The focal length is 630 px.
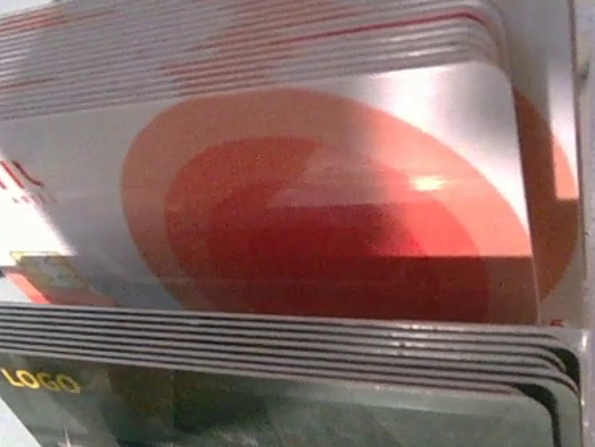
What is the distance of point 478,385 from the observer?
0.061 m

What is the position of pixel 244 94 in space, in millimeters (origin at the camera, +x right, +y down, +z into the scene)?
(-6, -14, 68)

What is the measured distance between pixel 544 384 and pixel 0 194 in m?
0.075

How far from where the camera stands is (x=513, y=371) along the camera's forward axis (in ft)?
0.198

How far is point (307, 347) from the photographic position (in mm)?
70

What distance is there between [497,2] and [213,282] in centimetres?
5.1

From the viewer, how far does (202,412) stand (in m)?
0.076

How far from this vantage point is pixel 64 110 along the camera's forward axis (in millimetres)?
77

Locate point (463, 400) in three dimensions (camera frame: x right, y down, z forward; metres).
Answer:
(0.017, 0.018, 0.061)

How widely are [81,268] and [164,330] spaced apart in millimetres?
24

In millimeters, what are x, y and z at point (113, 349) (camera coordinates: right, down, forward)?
(-23, 16, 80)

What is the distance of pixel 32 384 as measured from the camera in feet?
0.285

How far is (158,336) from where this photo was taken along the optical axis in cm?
7.8

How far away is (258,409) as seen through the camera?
72 mm

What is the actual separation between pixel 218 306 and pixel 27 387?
28 millimetres

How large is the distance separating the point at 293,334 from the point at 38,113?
4.1 centimetres

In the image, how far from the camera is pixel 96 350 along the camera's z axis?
0.080 m

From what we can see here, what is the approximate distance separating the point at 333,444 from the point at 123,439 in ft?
0.105
